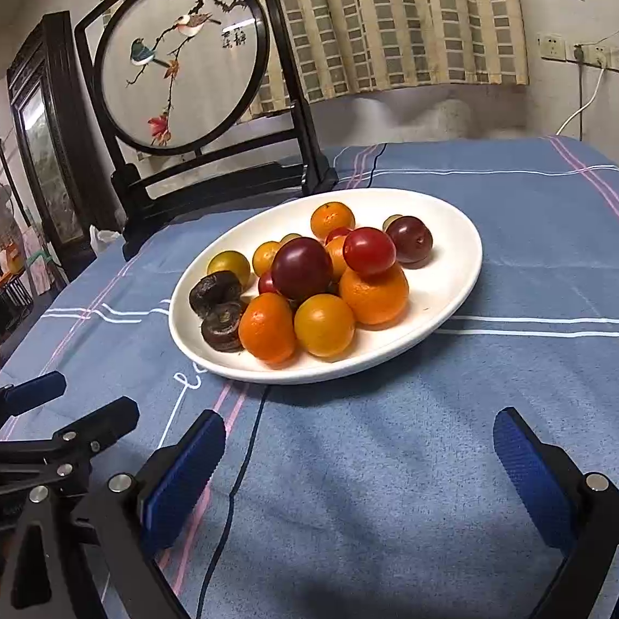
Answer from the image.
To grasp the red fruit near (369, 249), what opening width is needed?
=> 3.0cm wide.
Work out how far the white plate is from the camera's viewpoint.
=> Its depth is about 23.9cm.
